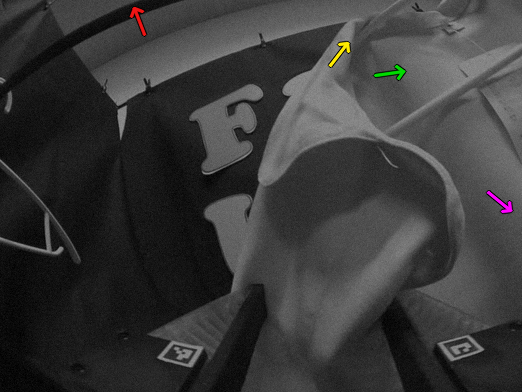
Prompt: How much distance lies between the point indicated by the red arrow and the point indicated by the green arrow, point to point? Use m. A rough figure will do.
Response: 0.23 metres.

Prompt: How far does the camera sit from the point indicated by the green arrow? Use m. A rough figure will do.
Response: 0.13 metres.

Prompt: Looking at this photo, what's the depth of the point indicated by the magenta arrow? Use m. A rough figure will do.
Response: 0.08 metres.

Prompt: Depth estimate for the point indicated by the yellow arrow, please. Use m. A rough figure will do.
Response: 0.14 metres.

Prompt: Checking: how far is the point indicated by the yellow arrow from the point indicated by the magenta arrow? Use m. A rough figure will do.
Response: 0.16 metres.

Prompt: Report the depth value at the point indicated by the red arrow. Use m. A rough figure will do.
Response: 0.15 metres.

